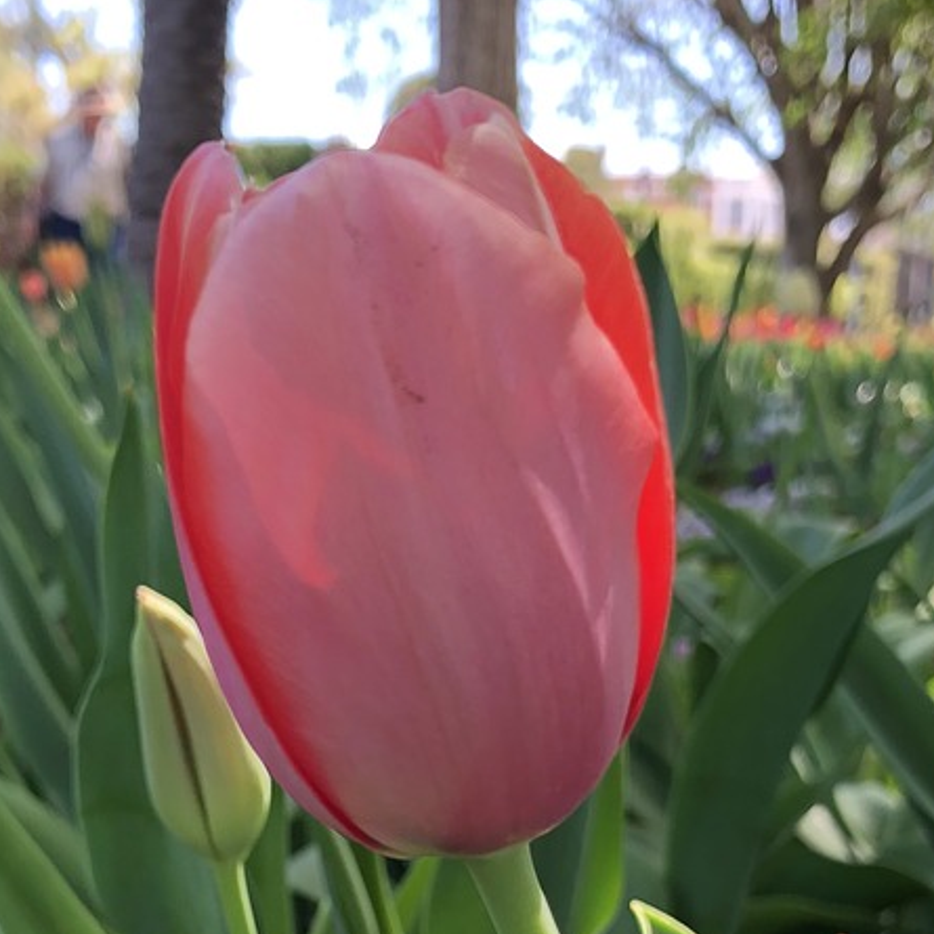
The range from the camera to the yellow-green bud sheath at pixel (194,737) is 28.4 cm.
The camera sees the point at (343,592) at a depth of 22.2 cm.
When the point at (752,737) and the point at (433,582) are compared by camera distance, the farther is the point at (752,737).
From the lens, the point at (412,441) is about 21.9 cm away.
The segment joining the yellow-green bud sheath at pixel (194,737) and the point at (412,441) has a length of 7.4 cm.
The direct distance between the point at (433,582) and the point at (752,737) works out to 24.7 cm.
